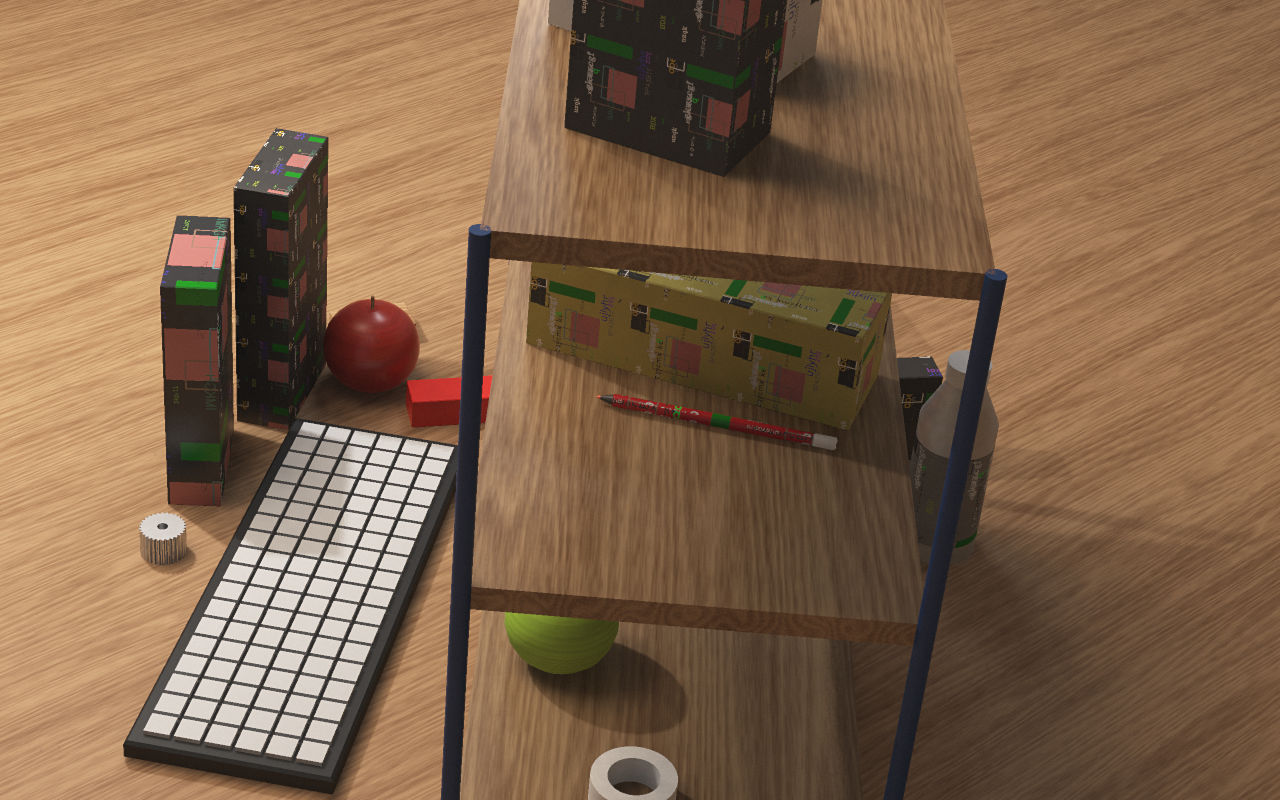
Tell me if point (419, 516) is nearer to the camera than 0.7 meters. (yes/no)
No
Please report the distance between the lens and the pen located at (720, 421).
Around 1.35 meters
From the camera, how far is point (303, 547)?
Around 1.57 meters
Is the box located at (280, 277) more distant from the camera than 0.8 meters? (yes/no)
Yes
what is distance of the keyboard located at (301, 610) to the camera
Around 1.51 meters
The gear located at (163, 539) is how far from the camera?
Around 1.56 meters
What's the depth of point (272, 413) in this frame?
Around 1.70 meters
